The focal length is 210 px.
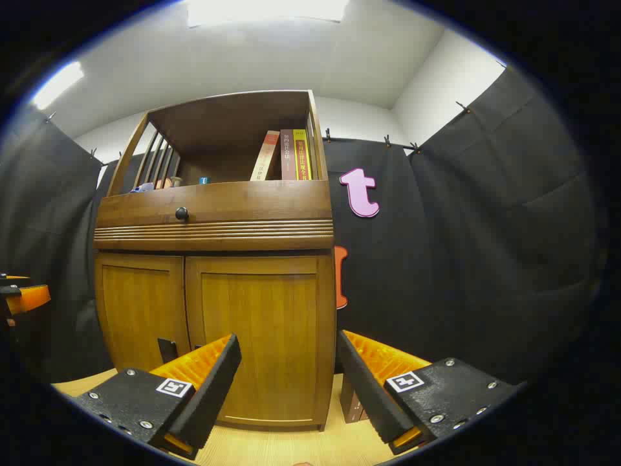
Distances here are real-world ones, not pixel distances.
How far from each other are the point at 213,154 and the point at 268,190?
2.224 feet

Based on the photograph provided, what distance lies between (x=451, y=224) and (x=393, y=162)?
524 millimetres

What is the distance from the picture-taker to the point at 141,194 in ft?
1.15

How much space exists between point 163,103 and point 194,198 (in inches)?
90.78

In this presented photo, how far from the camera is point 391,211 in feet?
3.32

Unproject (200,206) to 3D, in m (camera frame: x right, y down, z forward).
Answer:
(-0.214, -0.060, 0.362)

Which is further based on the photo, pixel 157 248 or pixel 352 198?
pixel 352 198

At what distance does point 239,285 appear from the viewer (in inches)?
13.54

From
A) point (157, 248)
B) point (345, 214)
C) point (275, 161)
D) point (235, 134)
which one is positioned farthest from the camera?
point (345, 214)

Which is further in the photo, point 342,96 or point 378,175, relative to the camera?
point 342,96

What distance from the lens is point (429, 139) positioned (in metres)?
1.00

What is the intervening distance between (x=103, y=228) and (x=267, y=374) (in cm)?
52.7

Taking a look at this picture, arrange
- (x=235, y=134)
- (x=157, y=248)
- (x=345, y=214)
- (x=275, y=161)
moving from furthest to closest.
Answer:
1. (x=345, y=214)
2. (x=235, y=134)
3. (x=275, y=161)
4. (x=157, y=248)

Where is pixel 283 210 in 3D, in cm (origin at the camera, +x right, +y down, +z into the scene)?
(-5.0, -4.9, 37.9)

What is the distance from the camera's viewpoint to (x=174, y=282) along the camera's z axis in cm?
32.5

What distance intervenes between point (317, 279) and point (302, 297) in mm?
46

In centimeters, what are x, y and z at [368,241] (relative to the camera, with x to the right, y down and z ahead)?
(27.7, 4.6, 95.8)

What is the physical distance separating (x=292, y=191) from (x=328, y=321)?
0.28 meters

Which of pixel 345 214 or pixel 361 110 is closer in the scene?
pixel 345 214

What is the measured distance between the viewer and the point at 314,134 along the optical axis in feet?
1.70

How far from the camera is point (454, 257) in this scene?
2.735ft

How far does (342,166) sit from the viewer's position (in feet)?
3.50

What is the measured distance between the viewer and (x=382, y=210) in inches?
39.78
